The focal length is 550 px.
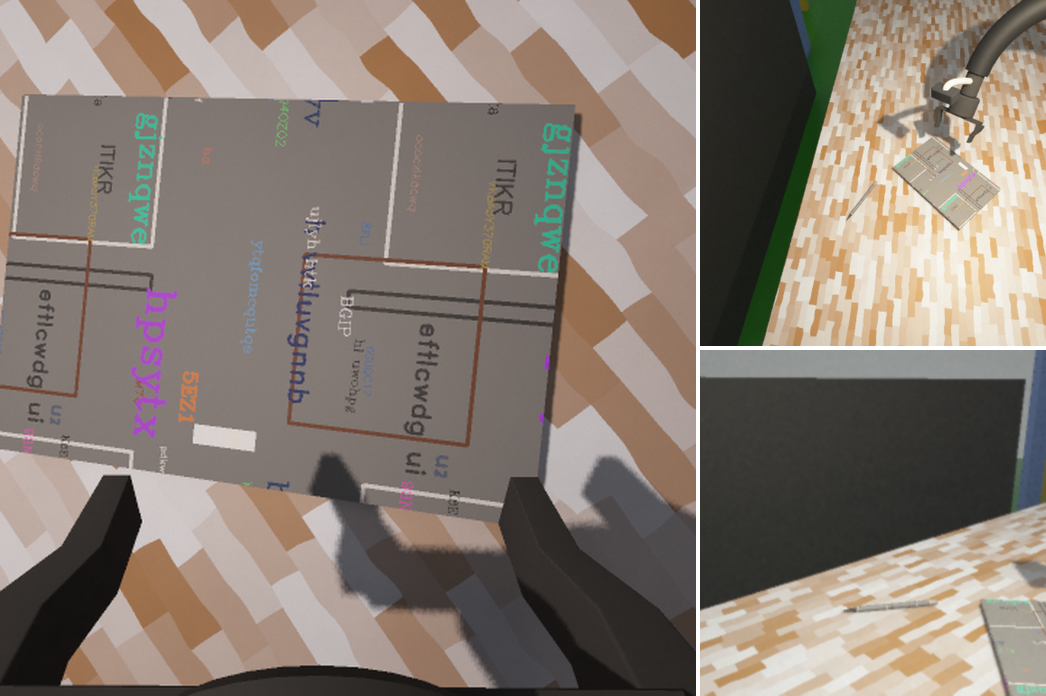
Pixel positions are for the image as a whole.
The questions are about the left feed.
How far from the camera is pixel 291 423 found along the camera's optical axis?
0.229 metres

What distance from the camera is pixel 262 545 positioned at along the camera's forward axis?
243 mm

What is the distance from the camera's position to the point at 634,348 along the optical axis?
0.737 feet

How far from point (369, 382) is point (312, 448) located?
36 mm

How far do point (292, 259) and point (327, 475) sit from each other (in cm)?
9.1

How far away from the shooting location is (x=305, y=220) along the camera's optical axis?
0.229 m

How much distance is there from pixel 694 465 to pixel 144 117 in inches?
10.58

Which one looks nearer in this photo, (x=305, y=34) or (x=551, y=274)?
(x=551, y=274)

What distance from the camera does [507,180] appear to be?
0.219 meters

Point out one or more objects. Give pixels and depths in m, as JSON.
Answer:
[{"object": "book", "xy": [286, 292], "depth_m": 0.230}]

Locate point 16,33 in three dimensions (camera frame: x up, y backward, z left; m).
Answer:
(0.154, -0.261, 0.162)

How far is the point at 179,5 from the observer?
0.821ft

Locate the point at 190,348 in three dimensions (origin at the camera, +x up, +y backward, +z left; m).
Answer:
(0.000, -0.235, 0.068)

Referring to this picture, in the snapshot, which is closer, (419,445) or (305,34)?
(419,445)

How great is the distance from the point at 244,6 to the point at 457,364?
0.186 meters

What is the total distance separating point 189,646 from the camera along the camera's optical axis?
246 millimetres

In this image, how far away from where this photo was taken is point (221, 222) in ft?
0.767
